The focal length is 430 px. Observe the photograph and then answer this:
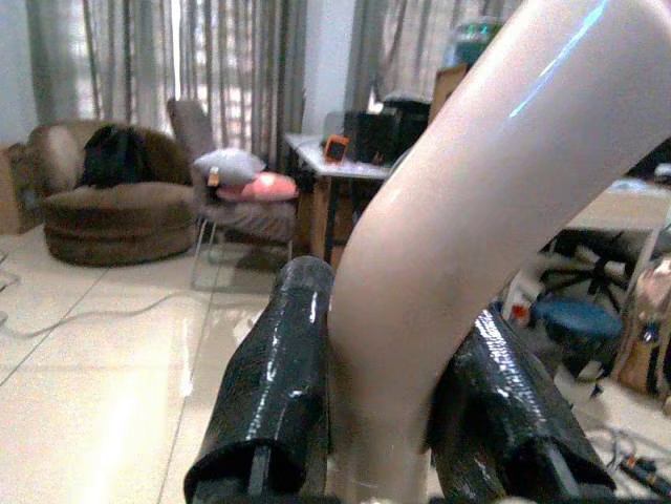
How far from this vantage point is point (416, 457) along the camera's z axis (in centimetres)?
7.6

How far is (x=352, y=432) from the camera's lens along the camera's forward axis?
0.236ft

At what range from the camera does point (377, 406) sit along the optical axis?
68 millimetres

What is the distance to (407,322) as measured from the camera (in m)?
0.06

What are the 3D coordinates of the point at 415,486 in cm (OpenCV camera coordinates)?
(1.6, 4.6, 8.0)

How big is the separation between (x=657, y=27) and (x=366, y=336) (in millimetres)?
70

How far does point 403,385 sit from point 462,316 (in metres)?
0.01

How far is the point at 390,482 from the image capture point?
0.08 metres

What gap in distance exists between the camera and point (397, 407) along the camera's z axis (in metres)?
0.07

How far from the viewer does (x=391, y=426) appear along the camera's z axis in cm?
6.9

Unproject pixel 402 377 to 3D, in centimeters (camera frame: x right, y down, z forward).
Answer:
(1.0, 2.0, 6.4)

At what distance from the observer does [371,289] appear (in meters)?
0.06

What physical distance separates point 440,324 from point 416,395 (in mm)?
13

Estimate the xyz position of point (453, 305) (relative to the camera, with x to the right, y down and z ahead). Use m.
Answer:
(0.017, 0.008, 0.060)

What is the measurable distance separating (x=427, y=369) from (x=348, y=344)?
12mm

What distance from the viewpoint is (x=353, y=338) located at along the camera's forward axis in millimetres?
64
